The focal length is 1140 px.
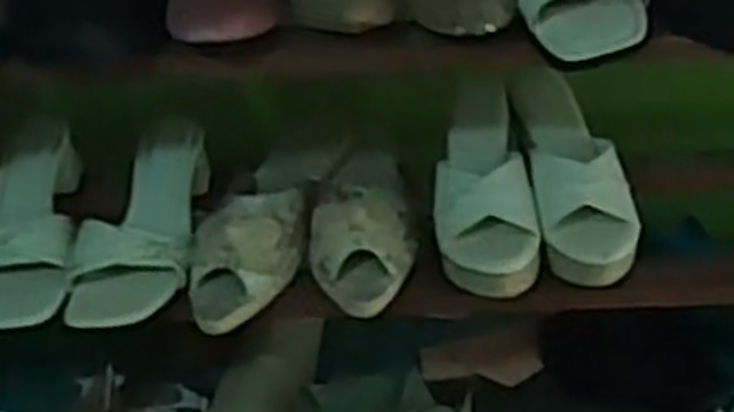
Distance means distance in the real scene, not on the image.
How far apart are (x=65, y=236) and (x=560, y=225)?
414 mm

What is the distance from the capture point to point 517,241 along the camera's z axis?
0.903 metres

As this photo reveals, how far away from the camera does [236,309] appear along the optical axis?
0.907 meters

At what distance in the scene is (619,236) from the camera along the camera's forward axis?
916 mm

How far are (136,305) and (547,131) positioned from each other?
1.228 feet

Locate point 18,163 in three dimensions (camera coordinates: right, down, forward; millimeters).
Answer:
(-304, -38, 1040)

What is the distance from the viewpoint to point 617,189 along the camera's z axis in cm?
93.2

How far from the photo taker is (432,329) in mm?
1203

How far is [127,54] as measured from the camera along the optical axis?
80.4 centimetres

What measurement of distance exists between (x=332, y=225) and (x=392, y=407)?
22.2cm

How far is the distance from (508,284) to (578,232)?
7.6 cm

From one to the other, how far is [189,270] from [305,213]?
105 mm

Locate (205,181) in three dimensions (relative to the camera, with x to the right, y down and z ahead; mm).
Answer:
(-145, -23, 1062)

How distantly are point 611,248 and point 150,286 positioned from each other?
0.379 m

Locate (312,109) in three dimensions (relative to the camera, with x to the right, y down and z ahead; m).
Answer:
(-0.054, -0.098, 1.173)

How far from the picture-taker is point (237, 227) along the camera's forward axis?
933 mm

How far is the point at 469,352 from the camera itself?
1182mm

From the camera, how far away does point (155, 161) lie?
3.427 feet
